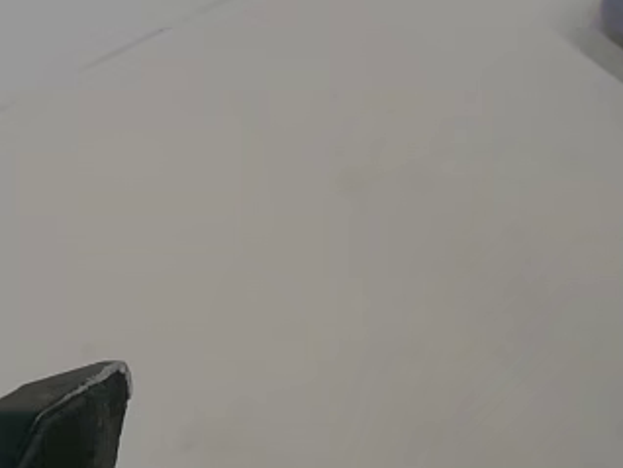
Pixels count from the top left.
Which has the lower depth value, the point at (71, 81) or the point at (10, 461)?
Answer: point at (10, 461)
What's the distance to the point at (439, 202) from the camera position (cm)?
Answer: 24.3
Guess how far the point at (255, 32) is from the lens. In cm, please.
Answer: 31.8
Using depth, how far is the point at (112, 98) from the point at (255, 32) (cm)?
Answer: 6.3
